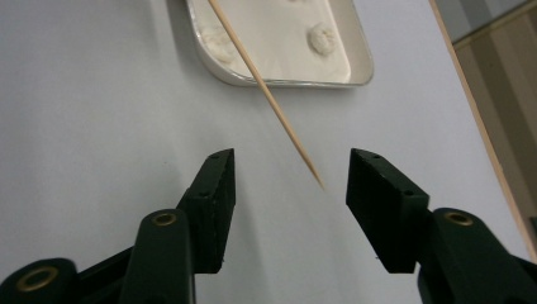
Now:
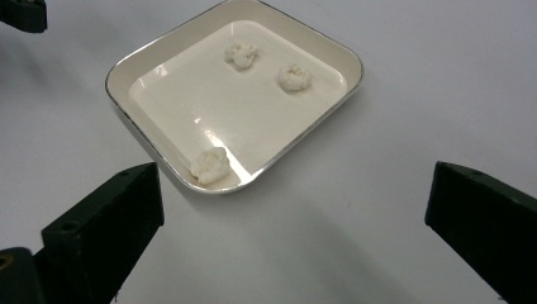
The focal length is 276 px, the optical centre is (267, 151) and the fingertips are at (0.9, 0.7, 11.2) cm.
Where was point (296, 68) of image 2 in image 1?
[329, 34]
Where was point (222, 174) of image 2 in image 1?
[229, 58]
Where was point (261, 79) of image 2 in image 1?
[297, 17]
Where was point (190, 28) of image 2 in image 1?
out of view
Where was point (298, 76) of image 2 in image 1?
[327, 41]
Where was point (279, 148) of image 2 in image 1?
[279, 79]
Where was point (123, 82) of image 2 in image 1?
out of view
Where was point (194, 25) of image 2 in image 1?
out of view
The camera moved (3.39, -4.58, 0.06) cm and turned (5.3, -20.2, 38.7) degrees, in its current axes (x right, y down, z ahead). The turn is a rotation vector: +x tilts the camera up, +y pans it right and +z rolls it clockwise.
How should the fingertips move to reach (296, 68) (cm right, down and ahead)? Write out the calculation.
Match in image 1: (329, 34)
Lens distortion: small
With the camera's turn undone = (329, 34) rotated by (-5.3, 20.2, -38.7) degrees = (342, 6)
Disparity in y = 6 - 68 = -62 px
Pixels from centre = 6 - 151 = -145 px
Depth = (focal length * move down - pixels from centre * move ahead) / disparity = (276 * (-4.58) - (-145) * 0.06) / (-62) = (-1264.08 - (-8.7)) / (-62) = -1255.38 / (-62) = 20.2 cm
Right of the camera = (x - centre x) * depth / focal length = (296 - 267) * 20.2 / 276 = 2.1 cm
Down from the camera = (y - centre y) * depth / focal length = (68 - 151) * 20.2 / 276 = -6.1 cm
Offset = (right, down, depth) - fingertips = (2.1, -6.1, 20.2) - (0.9, 0.7, 11.2) = (1.2, -6.8, 9.0) cm
Between the fingers? no
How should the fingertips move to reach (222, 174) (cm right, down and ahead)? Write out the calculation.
Match in image 1: (229, 58)
Lens distortion: small
With the camera's turn undone = (229, 58) rotated by (-5.3, 20.2, -38.7) degrees = (280, 97)
Disparity in y = 97 - 174 = -77 px
Pixels from centre = 97 - 151 = -54 px
Depth = (focal length * move down - pixels from centre * move ahead) / disparity = (276 * (-4.58) - (-54) * 0.06) / (-77) = (-1264.08 - (-3.24)) / (-77) = -1260.84 / (-77) = 16.4 cm
Right of the camera = (x - centre x) * depth / focal length = (222 - 267) * 16.4 / 276 = -2.7 cm
Down from the camera = (y - centre y) * depth / focal length = (174 - 151) * 16.4 / 276 = 1.4 cm
Offset = (right, down, depth) - fingertips = (-2.7, 1.4, 16.4) - (0.9, 0.7, 11.2) = (-3.6, 0.7, 5.2) cm
Between the fingers? no
